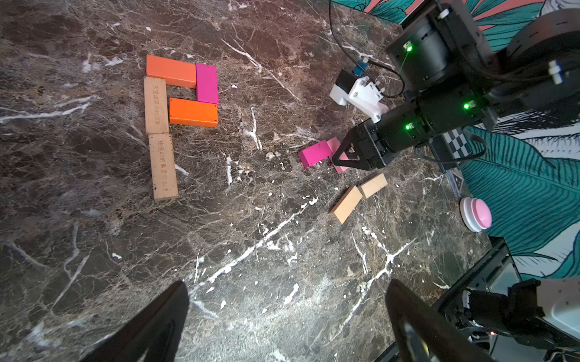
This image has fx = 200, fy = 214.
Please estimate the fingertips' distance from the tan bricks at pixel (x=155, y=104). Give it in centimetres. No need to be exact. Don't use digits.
twenty-seven centimetres

